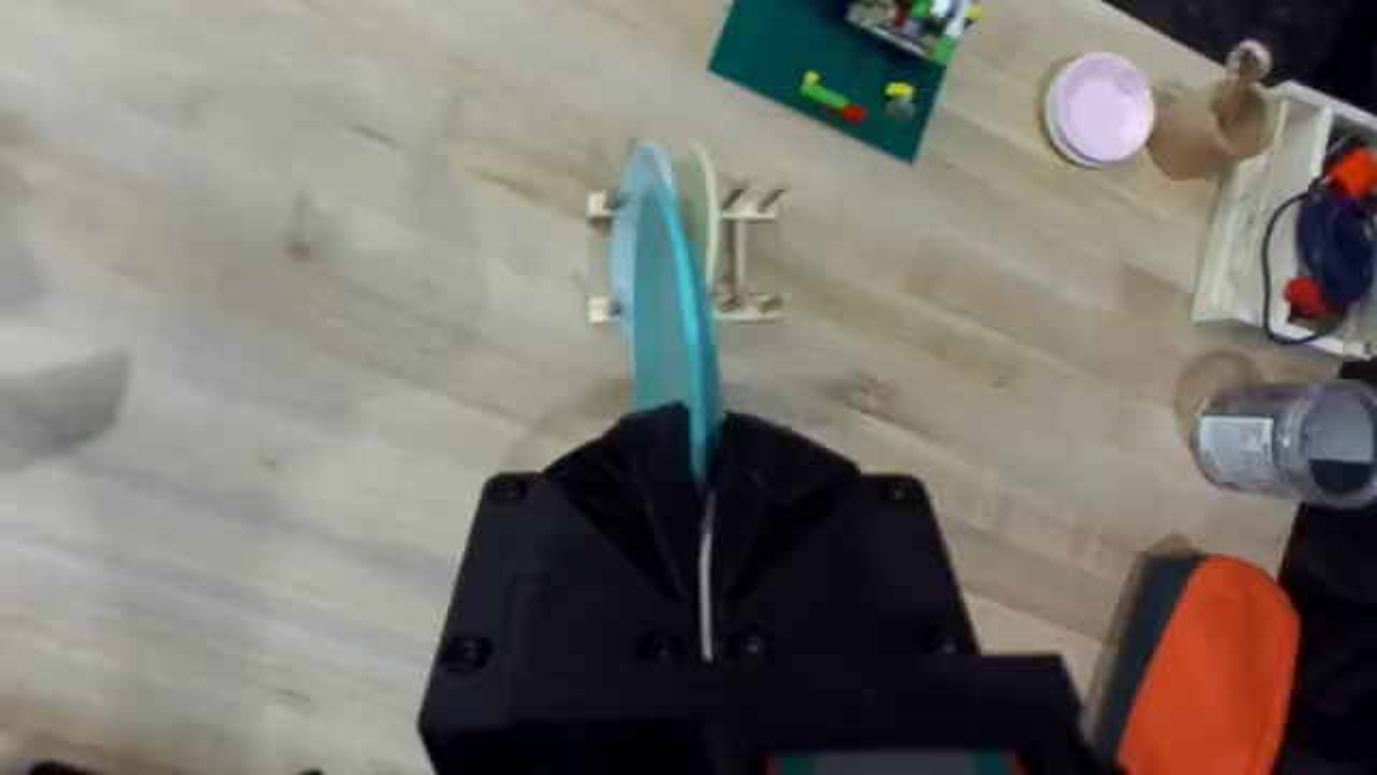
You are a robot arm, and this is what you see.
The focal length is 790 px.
The real-world distance between the dish rack at (741, 274) and the wooden bin at (1261, 205) is approximately 40.6 centimetres.
The pink disc is approximately 8.0 centimetres in width.
The image puts the dish rack at a depth of 52.9 centimetres.
From the lens, the wooden bin is about 59.2 centimetres away.
